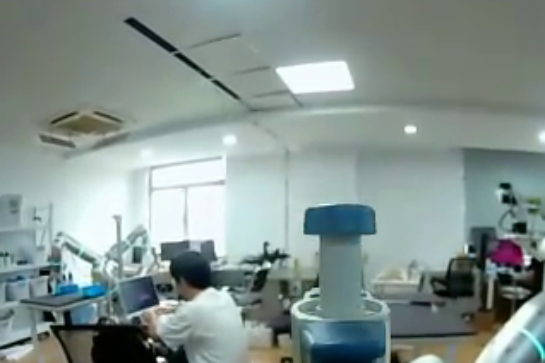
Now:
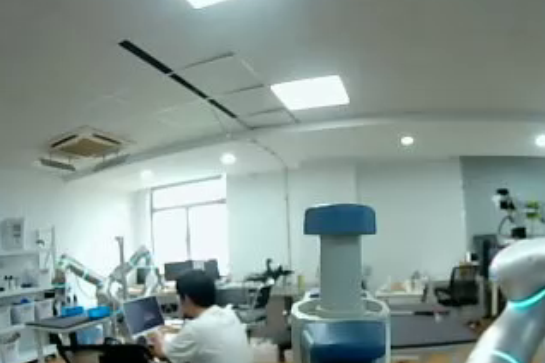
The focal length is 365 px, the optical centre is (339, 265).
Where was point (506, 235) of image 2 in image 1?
[507, 229]
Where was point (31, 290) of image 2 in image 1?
[26, 267]
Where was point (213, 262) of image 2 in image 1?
[209, 243]
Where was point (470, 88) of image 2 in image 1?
[477, 80]
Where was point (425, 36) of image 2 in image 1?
[435, 26]
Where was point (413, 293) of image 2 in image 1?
[410, 282]
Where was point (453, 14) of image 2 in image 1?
[464, 6]
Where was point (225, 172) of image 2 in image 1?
[225, 153]
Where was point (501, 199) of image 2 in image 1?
[503, 193]
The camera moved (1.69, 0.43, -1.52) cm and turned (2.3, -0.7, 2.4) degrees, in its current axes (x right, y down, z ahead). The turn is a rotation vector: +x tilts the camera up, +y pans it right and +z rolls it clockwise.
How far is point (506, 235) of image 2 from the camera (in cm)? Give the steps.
Same point in image 1: (507, 229)
Lens distortion: too large to triangulate
Estimated depth ≈ 216.9 cm
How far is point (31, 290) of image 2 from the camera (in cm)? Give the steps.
Same point in image 1: (26, 267)
Lens distortion: too large to triangulate
Estimated depth ≈ 330.0 cm
